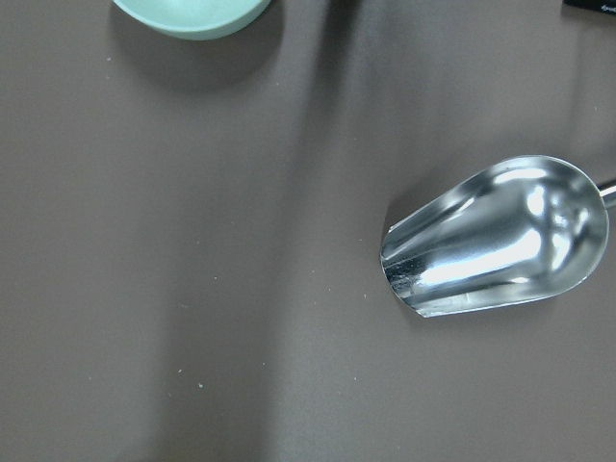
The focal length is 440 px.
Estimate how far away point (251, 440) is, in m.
0.34
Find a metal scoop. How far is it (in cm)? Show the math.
Pixel: (516, 235)
Edges: (488, 168), (514, 303)
Size in pixels = sqrt((514 - 488)^2 + (303 - 168)^2) = 137 px
True size ≈ 9.4 cm
Depth = focal length * true size / size in pixels = 440 * 9.4 / 137 = 30.2 cm
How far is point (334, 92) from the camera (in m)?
0.34
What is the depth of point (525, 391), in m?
0.33
